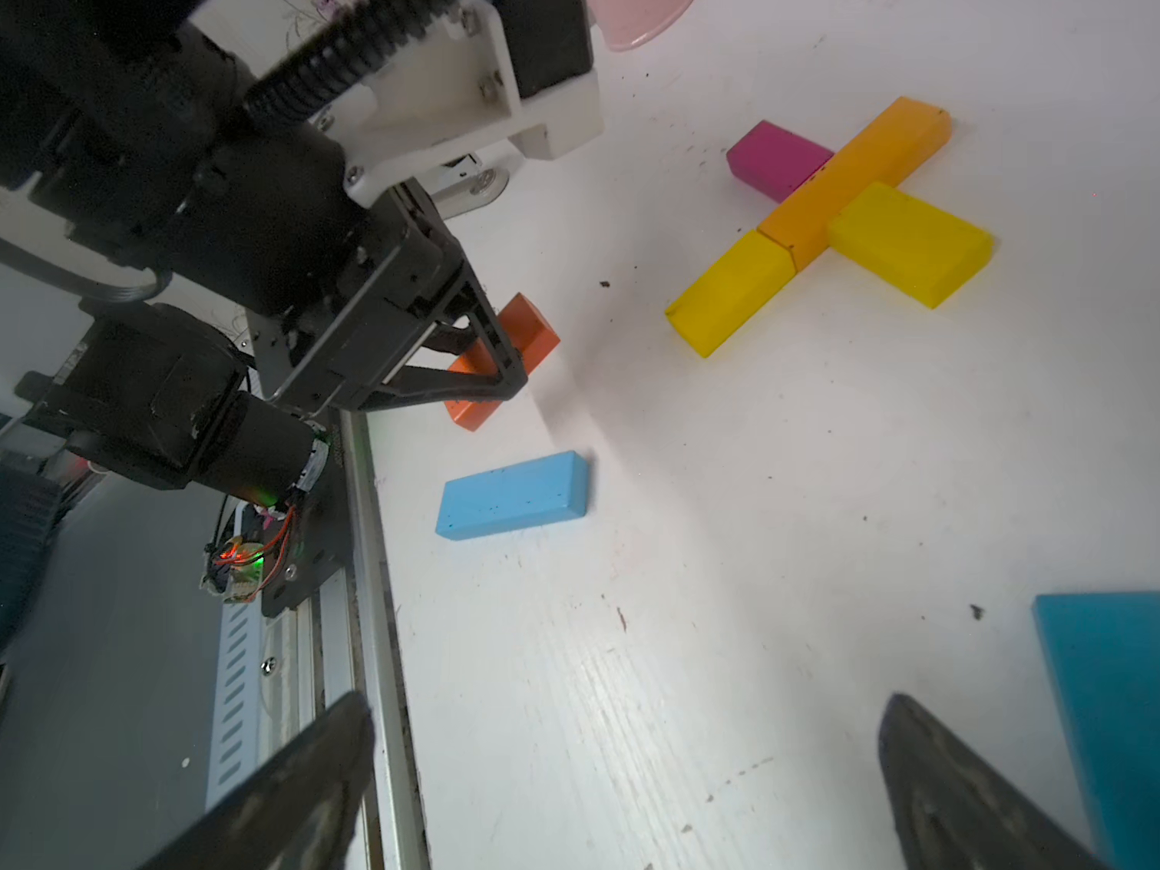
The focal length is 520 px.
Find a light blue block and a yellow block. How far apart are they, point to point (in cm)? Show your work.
Light blue block: pixel (535, 492), depth ~ 25.4 cm
Yellow block: pixel (898, 236), depth ~ 22.0 cm
Difference across the image ~ 19.1 cm
Depth difference = 25.4 - 22.0 = 3.4 cm
Distance = sqrt(difference across the image**2 + depth difference**2) = sqrt(19.1**2 + 3.4**2) = 19.4 cm
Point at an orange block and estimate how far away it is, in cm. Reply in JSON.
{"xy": [909, 130], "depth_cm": 24.0}
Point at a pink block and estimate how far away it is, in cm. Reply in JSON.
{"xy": [775, 159], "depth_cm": 27.8}
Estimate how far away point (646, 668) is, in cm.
20.3
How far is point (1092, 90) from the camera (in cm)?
22.0
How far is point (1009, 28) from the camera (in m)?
0.257
